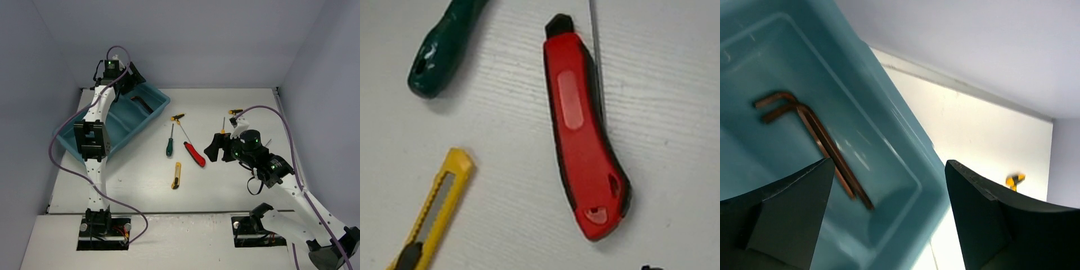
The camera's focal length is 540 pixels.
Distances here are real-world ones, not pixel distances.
- point column 563, row 147 to point column 566, row 176 straight line: 2.0 centimetres
- sensor-to-point column 615, row 161 distance: 33.8 centimetres
- point column 626, row 251 z distance from camera: 33.6 centimetres
- range to point column 451, row 259: 37.0 centimetres
